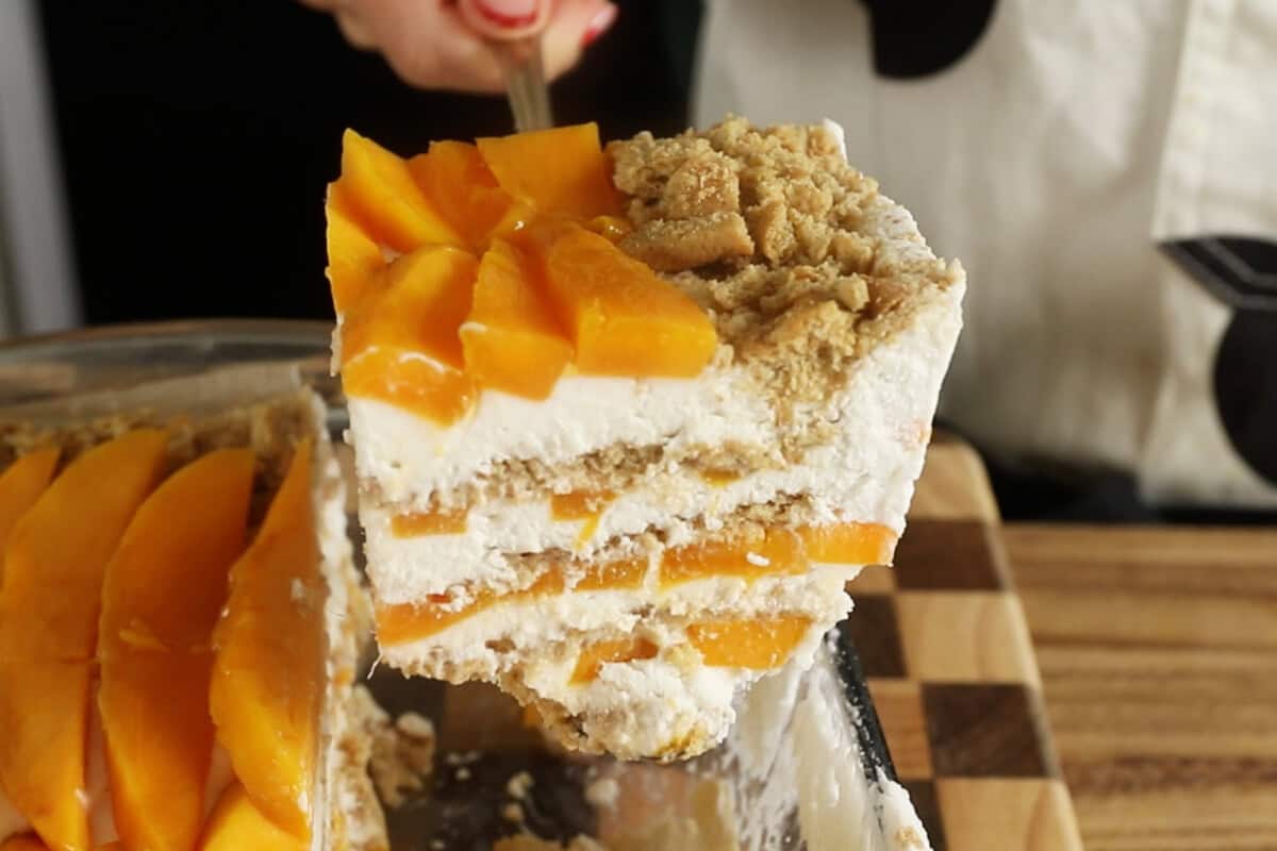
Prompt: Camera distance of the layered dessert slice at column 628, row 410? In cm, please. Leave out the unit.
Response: 30.0

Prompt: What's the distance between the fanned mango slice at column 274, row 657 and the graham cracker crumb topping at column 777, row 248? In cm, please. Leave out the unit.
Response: 11.1

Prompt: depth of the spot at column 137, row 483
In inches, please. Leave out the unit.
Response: 14.8

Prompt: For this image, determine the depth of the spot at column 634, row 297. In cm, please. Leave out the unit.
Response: 29.0

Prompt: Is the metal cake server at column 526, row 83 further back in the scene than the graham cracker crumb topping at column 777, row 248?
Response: yes

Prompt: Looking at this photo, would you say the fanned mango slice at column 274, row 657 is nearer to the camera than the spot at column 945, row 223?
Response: yes

